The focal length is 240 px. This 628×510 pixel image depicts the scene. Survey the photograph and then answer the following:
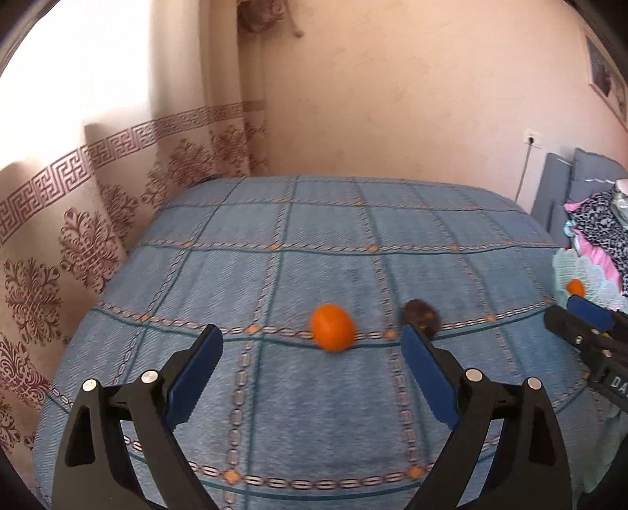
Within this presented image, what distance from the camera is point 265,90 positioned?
901 mm

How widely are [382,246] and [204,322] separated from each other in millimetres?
235

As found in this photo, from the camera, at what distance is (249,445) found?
12.9 cm

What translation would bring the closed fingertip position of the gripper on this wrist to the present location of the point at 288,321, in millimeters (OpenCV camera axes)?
(-21, 22, 85)

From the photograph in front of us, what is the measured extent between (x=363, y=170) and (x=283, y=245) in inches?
38.03

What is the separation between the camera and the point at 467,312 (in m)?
0.220

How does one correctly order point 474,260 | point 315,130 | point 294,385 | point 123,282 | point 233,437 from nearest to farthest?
point 233,437
point 294,385
point 123,282
point 474,260
point 315,130

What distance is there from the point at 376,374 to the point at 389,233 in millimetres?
211

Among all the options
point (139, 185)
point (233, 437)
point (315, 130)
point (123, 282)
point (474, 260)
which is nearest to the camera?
point (233, 437)

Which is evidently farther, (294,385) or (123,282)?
(123,282)

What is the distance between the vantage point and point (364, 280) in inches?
10.43

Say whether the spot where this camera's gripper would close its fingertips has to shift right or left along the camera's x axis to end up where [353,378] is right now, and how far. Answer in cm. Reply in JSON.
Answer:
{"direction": "right", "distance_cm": 3.4}

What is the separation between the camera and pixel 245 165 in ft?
2.471

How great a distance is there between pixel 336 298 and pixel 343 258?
6.5 centimetres

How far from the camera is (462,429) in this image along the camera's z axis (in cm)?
4.4

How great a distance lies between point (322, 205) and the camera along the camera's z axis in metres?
0.395

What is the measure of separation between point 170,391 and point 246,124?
1115 mm

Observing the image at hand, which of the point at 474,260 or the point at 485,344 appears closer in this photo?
the point at 485,344

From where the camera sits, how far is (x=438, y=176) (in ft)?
3.598

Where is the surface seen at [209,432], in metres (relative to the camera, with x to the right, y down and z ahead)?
(-0.074, 0.127, 0.131)

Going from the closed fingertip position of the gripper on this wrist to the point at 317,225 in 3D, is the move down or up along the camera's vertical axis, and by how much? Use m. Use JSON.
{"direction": "up", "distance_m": 0.083}

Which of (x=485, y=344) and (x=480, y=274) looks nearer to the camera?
(x=485, y=344)

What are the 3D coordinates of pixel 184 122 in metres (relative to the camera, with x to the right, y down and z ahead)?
(-0.304, -0.328, 0.452)

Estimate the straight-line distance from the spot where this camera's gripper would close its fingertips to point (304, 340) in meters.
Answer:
0.080

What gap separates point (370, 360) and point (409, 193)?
15.23 inches

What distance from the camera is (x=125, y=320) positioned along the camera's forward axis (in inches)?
7.91

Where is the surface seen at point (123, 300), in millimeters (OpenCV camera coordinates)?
(-225, 49, 221)
